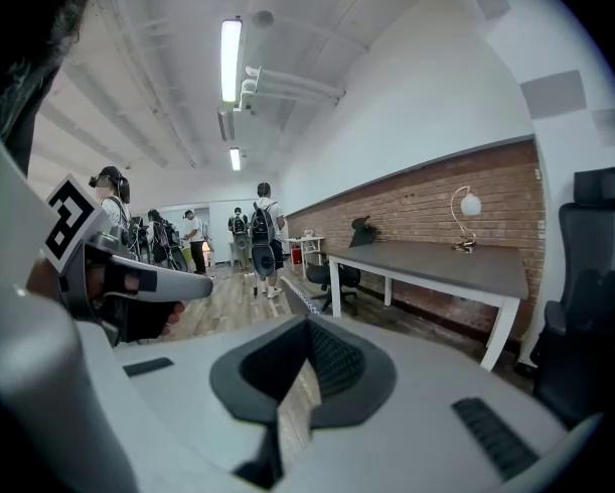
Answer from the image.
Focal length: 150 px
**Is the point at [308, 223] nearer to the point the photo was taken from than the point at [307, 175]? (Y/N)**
N.

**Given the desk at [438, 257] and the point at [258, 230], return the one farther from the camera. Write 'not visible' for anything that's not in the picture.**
The point at [258, 230].

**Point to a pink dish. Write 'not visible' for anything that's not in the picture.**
not visible

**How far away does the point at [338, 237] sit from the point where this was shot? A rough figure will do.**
8 feet.

